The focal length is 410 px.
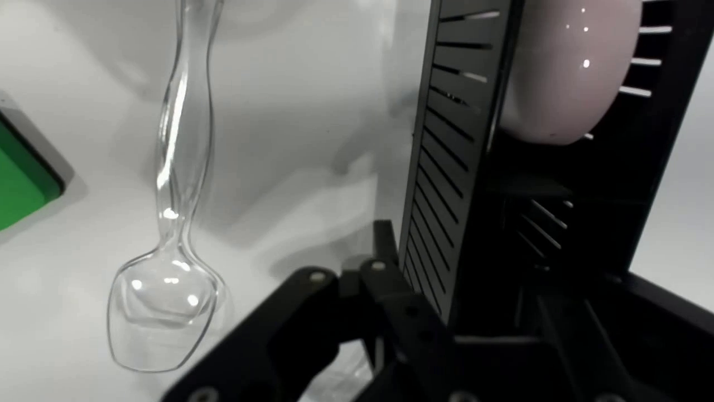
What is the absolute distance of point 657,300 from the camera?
108mm

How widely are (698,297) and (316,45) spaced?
0.324 meters

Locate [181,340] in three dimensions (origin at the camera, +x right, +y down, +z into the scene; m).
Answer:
(-0.116, 0.090, 0.267)

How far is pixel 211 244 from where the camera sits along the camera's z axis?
0.245 metres

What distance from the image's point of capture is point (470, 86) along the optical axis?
141 millimetres

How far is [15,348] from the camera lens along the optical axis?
0.836 ft

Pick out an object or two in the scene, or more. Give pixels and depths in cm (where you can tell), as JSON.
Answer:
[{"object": "clear plastic spoon", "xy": [174, 220]}, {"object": "green rectangular block", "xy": [19, 178], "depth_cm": 20.0}]

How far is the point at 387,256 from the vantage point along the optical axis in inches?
5.29

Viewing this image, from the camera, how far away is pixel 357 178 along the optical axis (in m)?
0.241

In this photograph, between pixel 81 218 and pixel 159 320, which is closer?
pixel 81 218

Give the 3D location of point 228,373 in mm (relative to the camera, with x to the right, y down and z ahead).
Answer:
(-26, 35, 83)

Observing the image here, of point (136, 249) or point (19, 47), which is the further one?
point (136, 249)

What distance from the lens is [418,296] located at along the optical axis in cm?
10.3

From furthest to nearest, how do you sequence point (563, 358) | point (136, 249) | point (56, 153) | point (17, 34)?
1. point (136, 249)
2. point (56, 153)
3. point (17, 34)
4. point (563, 358)

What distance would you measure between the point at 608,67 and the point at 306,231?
0.565 feet

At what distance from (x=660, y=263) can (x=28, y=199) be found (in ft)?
1.271

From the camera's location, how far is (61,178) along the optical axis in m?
0.220

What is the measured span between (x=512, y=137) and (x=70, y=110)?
0.706 ft
